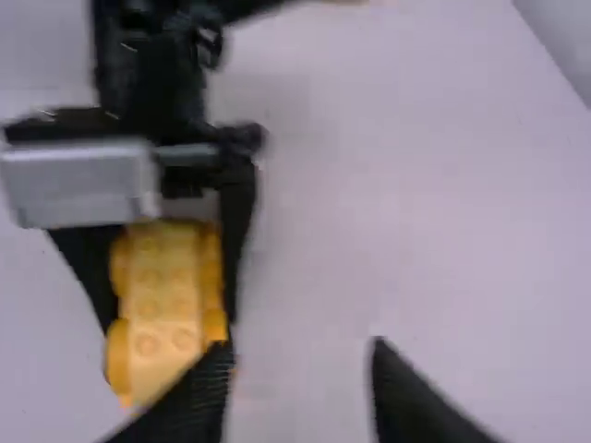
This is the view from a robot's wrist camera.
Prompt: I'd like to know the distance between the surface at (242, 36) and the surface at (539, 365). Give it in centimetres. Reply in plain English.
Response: The distance is about 35.8 cm.

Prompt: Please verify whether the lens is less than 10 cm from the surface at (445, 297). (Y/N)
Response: N

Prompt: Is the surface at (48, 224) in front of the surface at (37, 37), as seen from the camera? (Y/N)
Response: Y

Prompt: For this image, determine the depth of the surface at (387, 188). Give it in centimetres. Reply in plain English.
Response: About 27.8 cm.

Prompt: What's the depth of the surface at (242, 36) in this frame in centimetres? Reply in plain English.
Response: Roughly 34.2 cm from the viewpoint.

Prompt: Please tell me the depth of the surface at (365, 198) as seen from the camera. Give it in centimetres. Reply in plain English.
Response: Maybe 27.1 cm.

